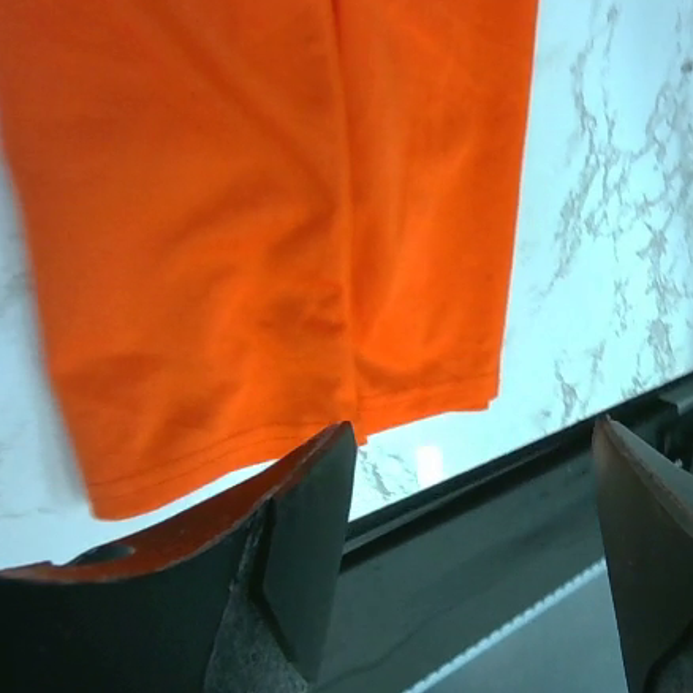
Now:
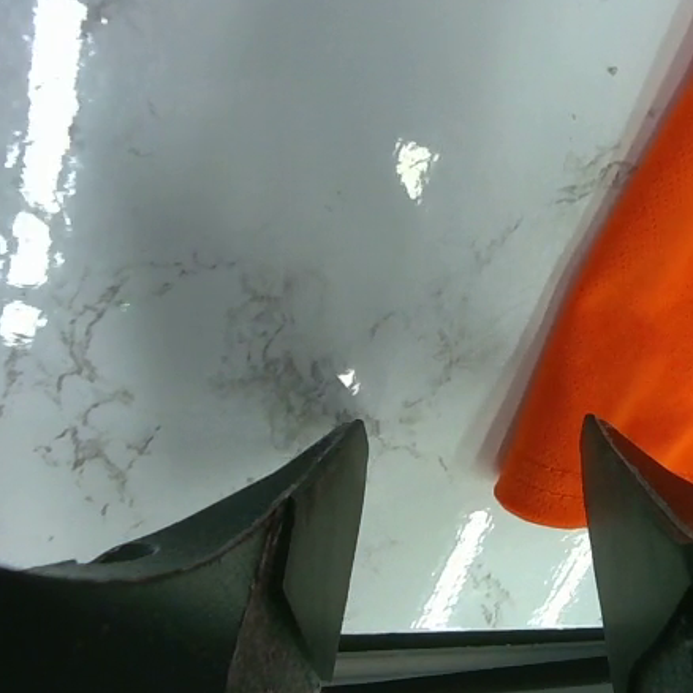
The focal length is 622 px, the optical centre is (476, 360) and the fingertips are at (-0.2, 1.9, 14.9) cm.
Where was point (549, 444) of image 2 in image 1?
[101, 468]
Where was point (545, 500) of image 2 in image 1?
[128, 500]
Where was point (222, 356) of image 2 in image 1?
out of view
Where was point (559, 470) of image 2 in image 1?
[120, 479]
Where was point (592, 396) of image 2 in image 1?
[112, 424]
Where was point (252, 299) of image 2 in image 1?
out of view
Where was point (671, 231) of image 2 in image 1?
[95, 296]
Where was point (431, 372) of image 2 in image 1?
out of view
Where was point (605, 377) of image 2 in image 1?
[115, 407]
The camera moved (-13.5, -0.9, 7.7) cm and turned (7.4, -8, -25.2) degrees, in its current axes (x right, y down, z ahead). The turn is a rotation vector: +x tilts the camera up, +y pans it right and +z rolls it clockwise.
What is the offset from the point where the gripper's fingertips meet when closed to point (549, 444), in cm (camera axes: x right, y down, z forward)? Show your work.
In image 1: (101, 468)
Lens distortion: small
Corrected for the turn = (101, 468) rotated by (-7.4, 8, 25.2) degrees = (179, 395)
Disparity in x = 179 − 549 = -370 px
Pixels from centre = 179 − 476 = -297 px
Depth = (focal length × move right − pixels from centre × move ahead) / disparity = (622 × (-13.5) − (-297) × 7.7) / (-370) = (-8397 − (-2286.9)) / (-370) = -6110.1 / (-370) = 16.5 cm
Right of the camera = (x − centre x) × depth / focal length = (549 − 476) × 16.5 / 622 = 1.9 cm
Down from the camera = (y − centre y) × depth / focal length = (444 − 360) × 16.5 / 622 = 2.2 cm
Offset = (right, down, depth) − fingertips = (1.9, 2.2, 16.5) − (-0.2, 1.9, 14.9) = (2.1, 0.3, 1.6) cm
Between the fingers? maybe
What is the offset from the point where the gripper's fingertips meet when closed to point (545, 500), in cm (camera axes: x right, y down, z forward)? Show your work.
In image 1: (128, 500)
Lens distortion: small
Corrected for the turn = (128, 500) rotated by (-7.4, 8, 25.2) degrees = (185, 434)
Disparity in x = 185 − 545 = -360 px
Pixels from centre = 185 − 476 = -291 px
Depth = (focal length × move right − pixels from centre × move ahead) / disparity = (622 × (-13.5) − (-291) × 7.7) / (-360) = (-8397 − (-2240.7)) / (-360) = -6156.3 / (-360) = 17.1 cm
Right of the camera = (x − centre x) × depth / focal length = (545 − 476) × 17.1 / 622 = 1.9 cm
Down from the camera = (y − centre y) × depth / focal length = (500 − 360) × 17.1 / 622 = 3.8 cm
Offset = (right, down, depth) − fingertips = (1.9, 3.8, 17.1) − (-0.2, 1.9, 14.9) = (2.1, 1.9, 2.2) cm
Between the fingers? no
